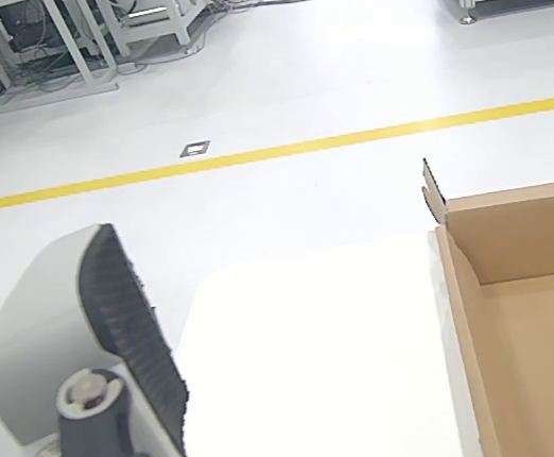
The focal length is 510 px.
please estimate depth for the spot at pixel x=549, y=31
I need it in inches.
94.6 in

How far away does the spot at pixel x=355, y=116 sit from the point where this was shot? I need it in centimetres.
224.8 cm

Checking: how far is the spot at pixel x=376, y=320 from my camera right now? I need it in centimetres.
40.3 cm

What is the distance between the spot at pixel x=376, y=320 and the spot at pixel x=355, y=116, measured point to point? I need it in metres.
1.950 m

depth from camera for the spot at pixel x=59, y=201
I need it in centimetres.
234.0 cm

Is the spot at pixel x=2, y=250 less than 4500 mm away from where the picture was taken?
Yes

